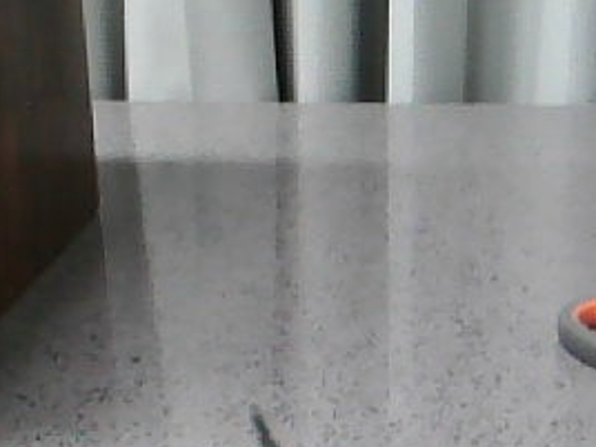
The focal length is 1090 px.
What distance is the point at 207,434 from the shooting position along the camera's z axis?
33.8cm

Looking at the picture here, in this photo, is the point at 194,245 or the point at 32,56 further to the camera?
the point at 194,245

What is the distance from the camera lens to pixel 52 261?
0.477 meters

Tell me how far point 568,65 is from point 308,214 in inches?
10.99

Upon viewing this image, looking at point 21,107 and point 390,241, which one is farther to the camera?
point 390,241

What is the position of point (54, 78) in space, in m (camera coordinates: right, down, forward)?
(-0.106, -0.063, 0.474)

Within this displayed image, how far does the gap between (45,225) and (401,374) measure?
180 mm

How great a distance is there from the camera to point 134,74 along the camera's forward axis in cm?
75.3

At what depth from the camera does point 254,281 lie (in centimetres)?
45.5

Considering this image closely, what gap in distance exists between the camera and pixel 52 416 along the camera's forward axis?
1.149ft

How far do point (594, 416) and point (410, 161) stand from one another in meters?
0.293

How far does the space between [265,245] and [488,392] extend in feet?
0.536

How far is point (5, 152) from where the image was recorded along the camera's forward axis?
42.1cm

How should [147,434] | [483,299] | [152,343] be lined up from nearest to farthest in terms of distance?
[147,434] < [152,343] < [483,299]

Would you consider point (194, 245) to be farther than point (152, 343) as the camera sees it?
Yes

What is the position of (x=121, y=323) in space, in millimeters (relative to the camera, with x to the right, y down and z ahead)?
(-68, 38, 416)

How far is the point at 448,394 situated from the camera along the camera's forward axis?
1.175 ft

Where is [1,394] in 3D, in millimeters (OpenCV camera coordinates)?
(-100, 57, 365)

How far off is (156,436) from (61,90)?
0.655ft

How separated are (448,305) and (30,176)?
7.02 inches

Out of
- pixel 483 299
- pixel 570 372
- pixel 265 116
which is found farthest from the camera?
pixel 265 116

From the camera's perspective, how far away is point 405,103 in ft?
2.458

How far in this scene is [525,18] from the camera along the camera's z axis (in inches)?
29.19
